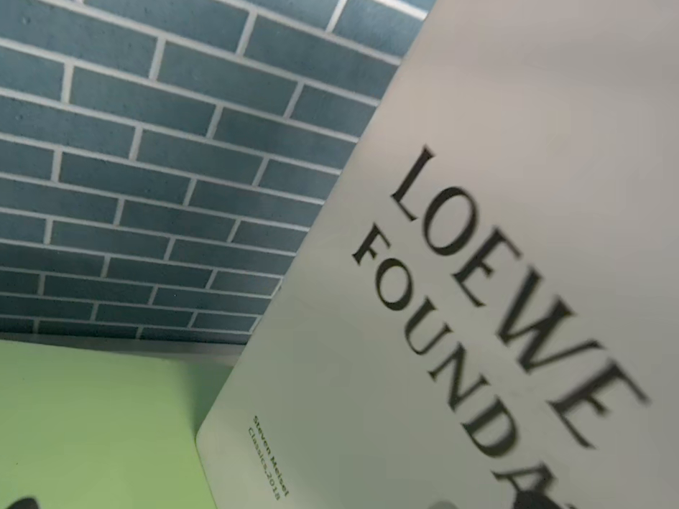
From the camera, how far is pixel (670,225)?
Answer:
0.119m
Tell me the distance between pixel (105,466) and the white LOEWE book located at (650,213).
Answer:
0.252m
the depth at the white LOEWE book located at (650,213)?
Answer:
0.122m
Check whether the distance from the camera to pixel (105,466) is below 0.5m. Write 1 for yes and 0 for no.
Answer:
1
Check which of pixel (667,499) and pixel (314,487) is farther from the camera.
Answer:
pixel (314,487)
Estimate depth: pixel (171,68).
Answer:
0.381m
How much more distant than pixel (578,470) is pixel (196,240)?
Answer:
0.402m
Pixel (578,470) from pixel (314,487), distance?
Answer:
0.113m
